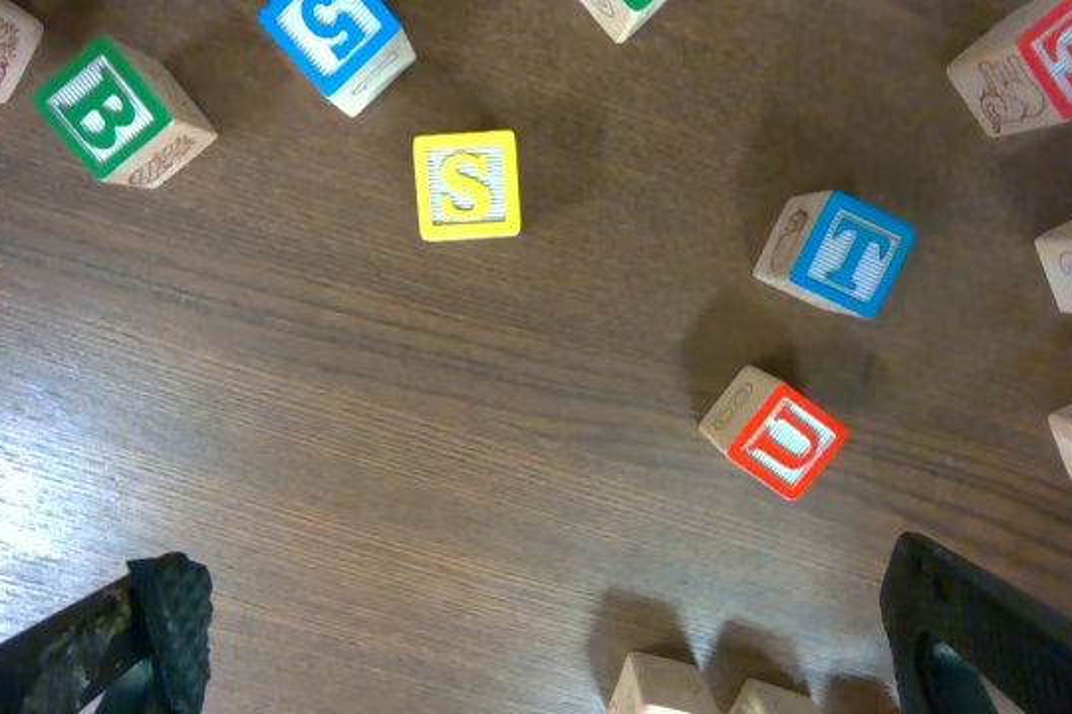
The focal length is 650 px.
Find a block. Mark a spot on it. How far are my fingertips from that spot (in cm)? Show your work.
Where the fingertips would meet: pixel (520, 586), depth ~ 9.5 cm
Block: pixel (118, 108), depth ~ 18.5 cm
Forward = object depth - fingertip depth = 18.5 - 9.5 = 9.0 cm
Right of the fingertips ~ -11.8 cm
Down from the fingertips ~ -10.6 cm
Total distance = sqrt(forward**2 + right**2 + down**2) = sqrt(9.0**2 + (-11.8)**2 + (-10.6)**2) = 18.2 cm
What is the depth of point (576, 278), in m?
0.23
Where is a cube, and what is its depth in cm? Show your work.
Location: (836, 248)
Edges: (776, 223), (892, 281)
Span in pixels = sqrt((892 - 776)**2 + (281 - 223)**2) = 130 px
Real span ~ 4.0 cm
Distance = focal length * real span / span in pixels = 650 * 4.0 / 130 = 20.0 cm
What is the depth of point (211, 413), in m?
0.23
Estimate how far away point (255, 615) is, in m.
0.25
